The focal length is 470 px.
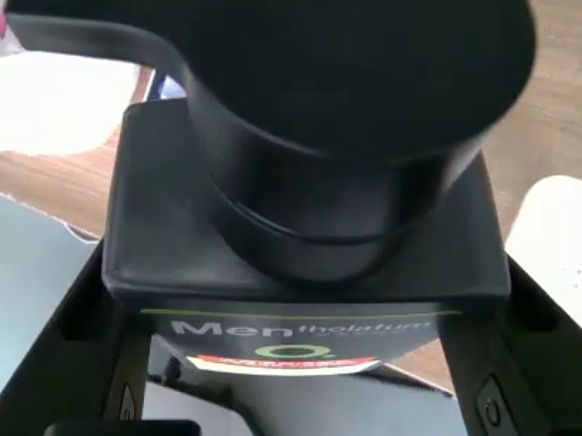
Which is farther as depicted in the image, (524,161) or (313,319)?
(524,161)

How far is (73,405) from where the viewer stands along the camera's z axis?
6.7cm

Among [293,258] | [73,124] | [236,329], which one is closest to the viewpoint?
[293,258]

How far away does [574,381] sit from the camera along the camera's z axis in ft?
0.253

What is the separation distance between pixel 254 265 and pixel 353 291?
1.6cm

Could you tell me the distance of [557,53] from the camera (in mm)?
404

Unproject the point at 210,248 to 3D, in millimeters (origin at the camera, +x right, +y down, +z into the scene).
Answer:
(-13, 5, 75)

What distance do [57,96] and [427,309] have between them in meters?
0.346

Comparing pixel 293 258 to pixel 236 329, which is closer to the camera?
pixel 293 258

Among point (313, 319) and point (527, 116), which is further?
point (527, 116)

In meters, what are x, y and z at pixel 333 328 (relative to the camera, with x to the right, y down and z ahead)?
(0.008, 0.021, 0.090)

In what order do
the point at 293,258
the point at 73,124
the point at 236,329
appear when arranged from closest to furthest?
the point at 293,258 < the point at 236,329 < the point at 73,124

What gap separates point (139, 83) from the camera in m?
0.391

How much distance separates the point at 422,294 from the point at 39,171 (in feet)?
1.659

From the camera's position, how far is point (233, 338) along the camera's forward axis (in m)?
0.096

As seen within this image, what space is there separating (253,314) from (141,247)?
0.87 inches

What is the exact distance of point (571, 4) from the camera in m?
0.412

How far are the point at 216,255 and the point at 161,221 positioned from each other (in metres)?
0.011

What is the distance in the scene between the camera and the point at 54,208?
47.0cm

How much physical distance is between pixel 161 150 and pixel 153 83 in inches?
12.87

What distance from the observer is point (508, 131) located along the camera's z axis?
0.395 meters

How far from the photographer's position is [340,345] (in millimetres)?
104

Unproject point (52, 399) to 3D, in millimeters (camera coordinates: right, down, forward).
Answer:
(-37, 28, 68)
